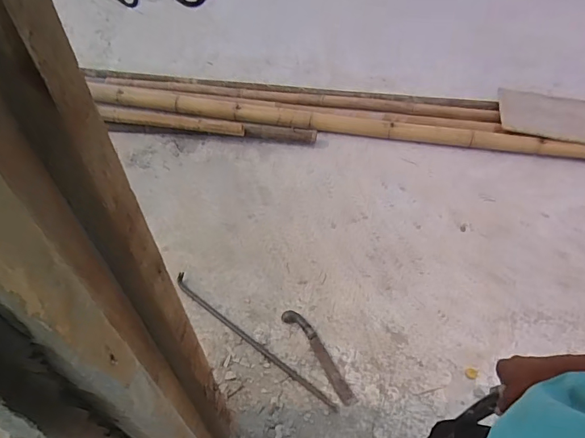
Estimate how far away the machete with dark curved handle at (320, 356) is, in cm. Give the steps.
Edge pixels: (287, 310), (355, 402)
Actual size: about 37.6 cm
Size in pixels = sqrt((355 - 287)^2 + (402 - 310)^2) = 114 px
Focal length: about 440 px
Distance = focal length * actual size / size in pixels = 440 * 37.6 / 114 = 145.1 cm
